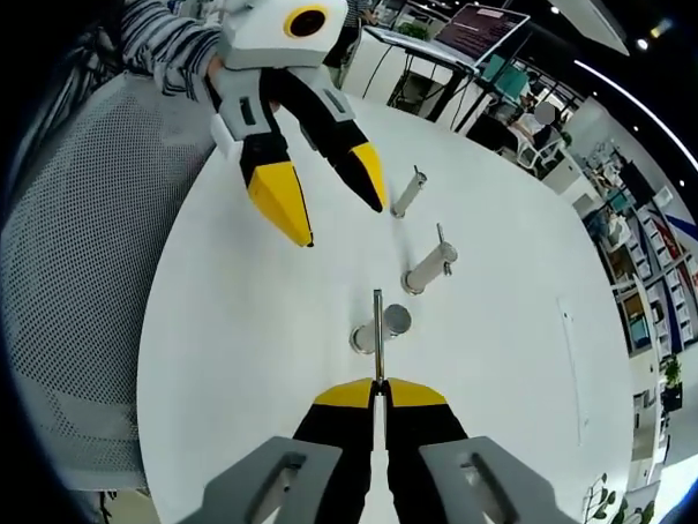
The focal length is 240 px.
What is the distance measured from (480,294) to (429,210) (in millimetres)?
128

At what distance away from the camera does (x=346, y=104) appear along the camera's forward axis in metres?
0.152

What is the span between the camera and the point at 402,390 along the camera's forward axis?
0.093m

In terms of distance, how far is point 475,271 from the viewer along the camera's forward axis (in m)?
0.276

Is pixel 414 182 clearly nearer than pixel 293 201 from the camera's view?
No

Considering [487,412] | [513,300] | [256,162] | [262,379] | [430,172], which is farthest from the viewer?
[430,172]

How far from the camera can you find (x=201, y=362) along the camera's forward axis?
0.150 metres

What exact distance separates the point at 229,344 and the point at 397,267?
0.569 ft

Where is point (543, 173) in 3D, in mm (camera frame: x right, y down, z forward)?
(2696, -1291, 2451)

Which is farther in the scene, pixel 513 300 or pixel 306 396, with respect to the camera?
pixel 513 300

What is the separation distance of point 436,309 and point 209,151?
348 mm

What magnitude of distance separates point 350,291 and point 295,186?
4.75 inches

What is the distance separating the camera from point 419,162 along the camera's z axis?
1.207 feet

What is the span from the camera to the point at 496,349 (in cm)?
22.8

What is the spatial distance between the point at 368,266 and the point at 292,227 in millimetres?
128

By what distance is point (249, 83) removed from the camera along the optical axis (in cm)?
11.3

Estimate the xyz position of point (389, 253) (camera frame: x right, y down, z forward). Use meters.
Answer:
(0.042, -0.009, 0.251)

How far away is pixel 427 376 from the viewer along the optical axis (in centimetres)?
19.3

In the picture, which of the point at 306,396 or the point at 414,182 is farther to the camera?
the point at 414,182

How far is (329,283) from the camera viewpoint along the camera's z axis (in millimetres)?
215

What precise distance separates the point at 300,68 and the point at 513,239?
39.6cm

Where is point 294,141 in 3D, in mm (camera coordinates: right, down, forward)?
(-78, -168, 307)

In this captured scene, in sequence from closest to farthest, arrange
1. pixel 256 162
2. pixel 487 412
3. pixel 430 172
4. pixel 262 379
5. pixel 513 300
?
pixel 256 162
pixel 262 379
pixel 487 412
pixel 513 300
pixel 430 172
